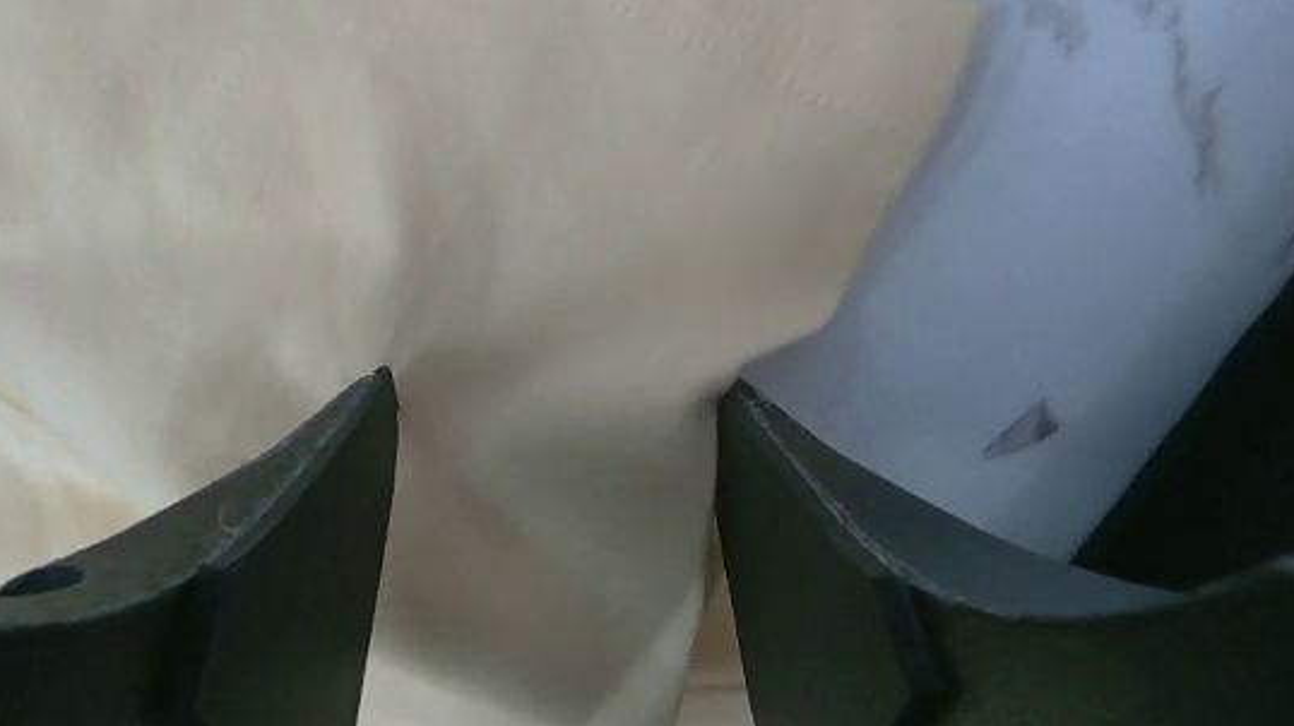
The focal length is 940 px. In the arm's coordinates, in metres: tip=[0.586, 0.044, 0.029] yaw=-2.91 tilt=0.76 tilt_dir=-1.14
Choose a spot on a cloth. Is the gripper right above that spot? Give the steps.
Cloth: at (244, 68)
Spot straight below the gripper: (555, 394)
Gap right in the picture ≈ -0.050 m
Gap up in the picture ≈ 0.053 m
Picture right, in the arm's axes = (cos(yaw), sin(yaw)) = (cos(-2.91), sin(-2.91)) = (-0.973, -0.230)
Picture up, in the arm's axes = (-sin(yaw), cos(yaw)) = (0.230, -0.973)
Move = gap right · picture right + gap up · picture up = -0.050 · (-0.973, -0.230) + 0.053 · (0.230, -0.973) = (0.061, -0.040) m
Target = tip + move = (0.586, 0.044) + (0.061, -0.040) = (0.647, 0.004) m
Distance to move = √(0.061² + (-0.040)²) = 0.073 m
Lined up (within 0.02 m)? 0.073 ≥ 0.02, so no
